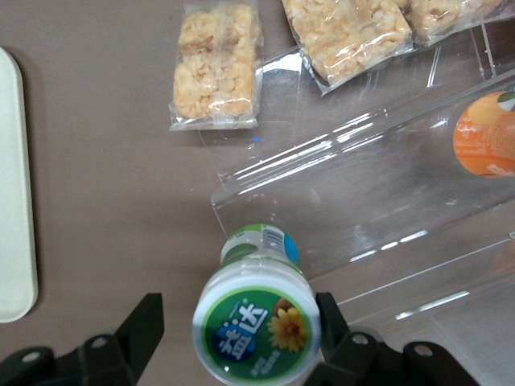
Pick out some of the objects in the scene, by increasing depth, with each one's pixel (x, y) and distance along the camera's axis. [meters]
1. wrapped rice cracker snack: [218, 79]; 0.225 m
2. wrapped rice cracker snack: [339, 40]; 0.228 m
3. clear plastic container: [376, 198]; 0.288 m
4. white plastic tray: [18, 288]; 0.307 m

